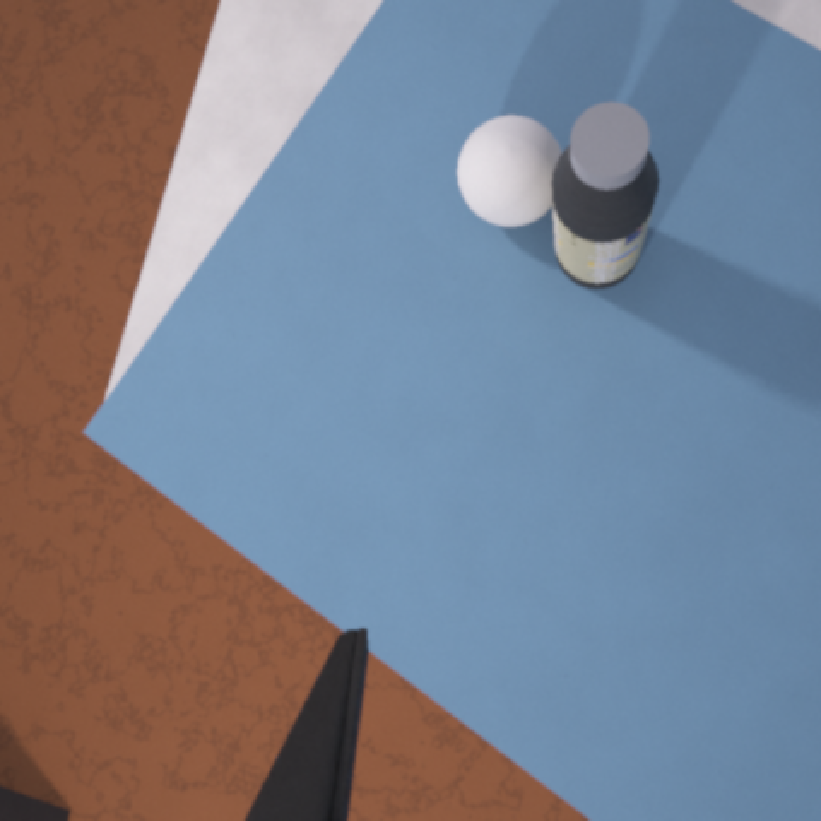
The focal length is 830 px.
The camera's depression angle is 78°.
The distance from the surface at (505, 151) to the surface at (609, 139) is 0.10 m.
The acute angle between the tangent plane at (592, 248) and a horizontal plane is 90°.
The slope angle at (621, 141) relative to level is 0°.
